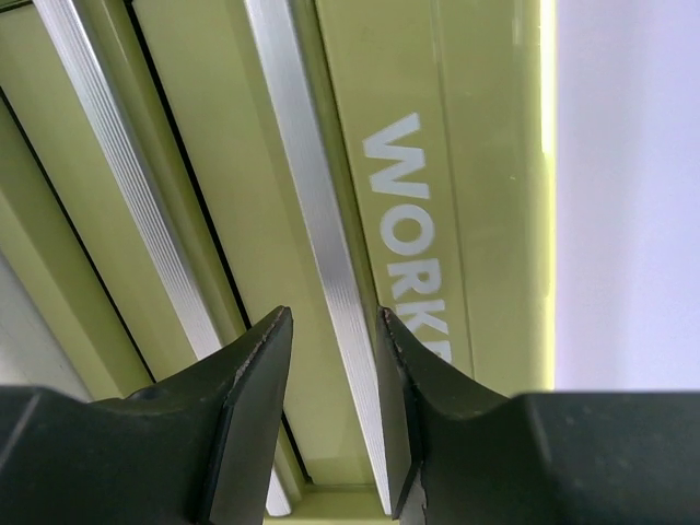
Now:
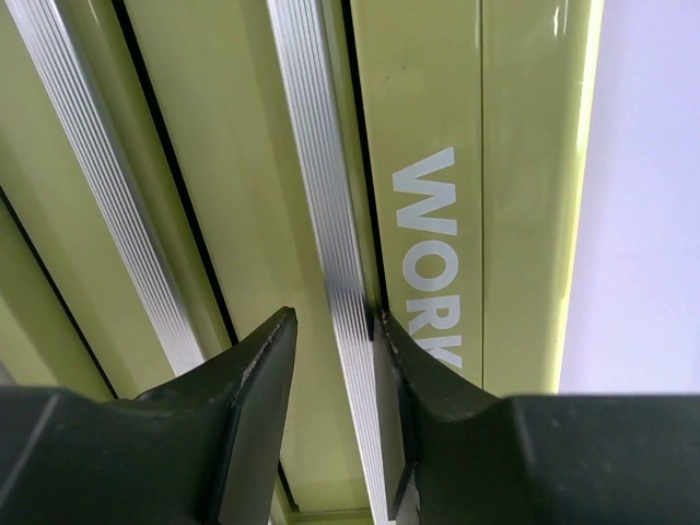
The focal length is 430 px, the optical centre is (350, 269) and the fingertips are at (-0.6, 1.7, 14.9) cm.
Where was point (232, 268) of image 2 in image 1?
[235, 240]
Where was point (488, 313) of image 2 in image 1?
[467, 278]
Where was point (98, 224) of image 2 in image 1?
[120, 200]
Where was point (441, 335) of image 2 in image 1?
[424, 299]
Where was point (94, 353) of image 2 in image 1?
[127, 325]
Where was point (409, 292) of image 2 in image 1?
[389, 256]
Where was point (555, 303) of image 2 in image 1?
[534, 267]
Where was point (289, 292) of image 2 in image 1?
[285, 267]
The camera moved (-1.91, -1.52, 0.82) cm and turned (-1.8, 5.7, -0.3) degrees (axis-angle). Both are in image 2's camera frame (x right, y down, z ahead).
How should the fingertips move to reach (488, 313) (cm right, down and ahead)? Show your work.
Same point in image 1: (467, 278)
Lens distortion: small
Corrected for the turn = (467, 278) rotated by (1.8, -5.7, 0.3) degrees = (422, 265)
Parallax in x = 422 - 488 = -66 px
Pixels from centre = 422 - 350 = 72 px
Depth = (focal length * move right - pixels from centre * move ahead) / parallax = (430 * (-1.91) - 72 * 0.82) / (-66) = (-821.3 - 59.04) / (-66) = -880.34 / (-66) = 13.3 cm
Right of the camera = (x - centre x) * depth / focal length = (488 - 350) * 13.3 / 430 = 4.3 cm
Down from the camera = (y - centre y) * depth / focal length = (313 - 269) * 13.3 / 430 = 1.4 cm
From the fingertips = (right, down, depth) - fingertips = (4.3, 1.4, 13.3) - (-0.6, 1.7, 14.9) = (4.9, -0.3, -1.6) cm
Between the fingers? maybe
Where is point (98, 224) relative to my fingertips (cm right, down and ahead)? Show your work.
Same point in image 1: (120, 200)
Lens distortion: small
Corrected for the turn = (120, 200) rotated by (1.8, -5.7, 0.3) degrees = (61, 180)
Parallax in y = 180 - 224 = -44 px
Pixels from centre = 180 - 269 = -89 px
Depth = (focal length * move down - pixels from centre * move ahead) / parallax = (430 * (-1.52) - (-89) * 0.82) / (-44) = (-653.6 - (-72.98)) / (-44) = -580.62 / (-44) = 13.2 cm
Right of the camera = (x - centre x) * depth / focal length = (98 - 350) * 13.2 / 430 = -7.7 cm
Down from the camera = (y - centre y) * depth / focal length = (224 - 269) * 13.2 / 430 = -1.4 cm
From the fingertips = (right, down, depth) - fingertips = (-7.7, -1.4, 13.2) - (-0.6, 1.7, 14.9) = (-7.1, -3.1, -1.7) cm
Between the fingers? no
